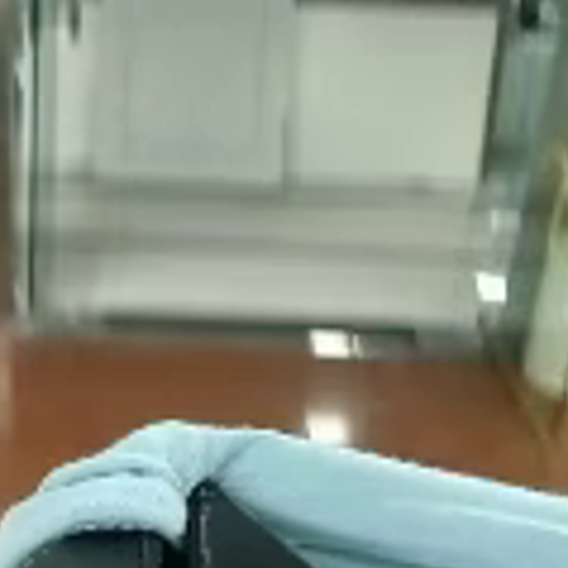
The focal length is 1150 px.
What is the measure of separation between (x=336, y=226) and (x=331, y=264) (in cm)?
5.2

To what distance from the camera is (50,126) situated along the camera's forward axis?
1.417 meters

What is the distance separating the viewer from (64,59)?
138.2 centimetres

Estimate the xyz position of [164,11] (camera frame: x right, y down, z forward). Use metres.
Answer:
(-0.141, -0.322, 1.366)

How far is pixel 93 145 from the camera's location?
143.2 cm

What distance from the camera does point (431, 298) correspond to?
1.521m

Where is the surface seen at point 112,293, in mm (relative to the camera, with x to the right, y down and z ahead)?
(-227, 12, 1508)

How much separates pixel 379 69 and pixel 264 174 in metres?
0.189

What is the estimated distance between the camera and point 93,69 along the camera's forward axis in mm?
1389

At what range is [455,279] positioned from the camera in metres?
1.514

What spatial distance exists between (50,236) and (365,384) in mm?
447

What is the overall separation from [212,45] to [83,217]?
0.904 feet

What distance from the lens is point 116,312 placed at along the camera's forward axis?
1.520 m

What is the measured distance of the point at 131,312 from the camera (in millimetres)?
1521

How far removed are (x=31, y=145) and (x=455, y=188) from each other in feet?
1.757

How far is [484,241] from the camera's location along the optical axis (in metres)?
1.503

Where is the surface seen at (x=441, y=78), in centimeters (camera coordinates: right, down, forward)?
(18.9, -24.7, 141.8)

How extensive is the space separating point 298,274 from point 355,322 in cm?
10.4
